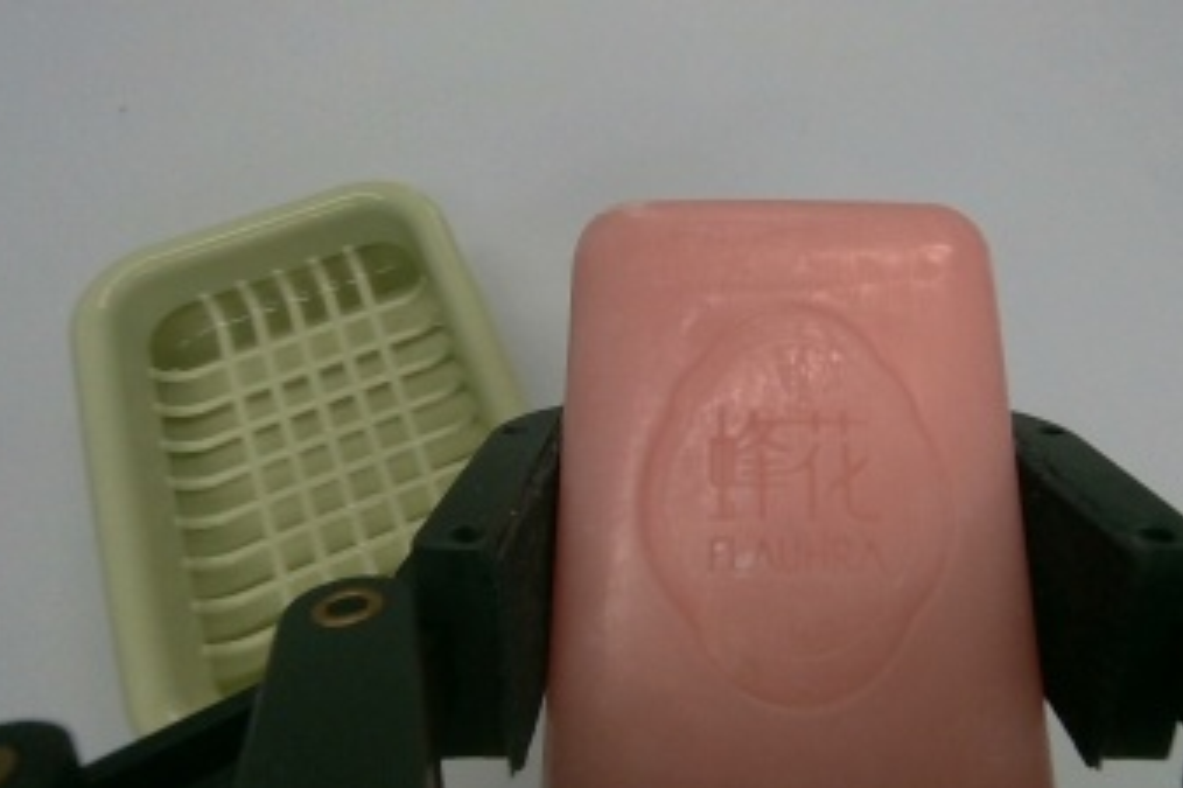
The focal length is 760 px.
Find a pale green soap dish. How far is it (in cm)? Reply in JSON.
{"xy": [285, 422], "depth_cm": 17.7}
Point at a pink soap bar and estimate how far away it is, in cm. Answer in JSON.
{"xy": [796, 527], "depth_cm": 7.0}
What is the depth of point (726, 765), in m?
0.066
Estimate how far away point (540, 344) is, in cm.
20.6
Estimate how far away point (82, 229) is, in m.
0.217
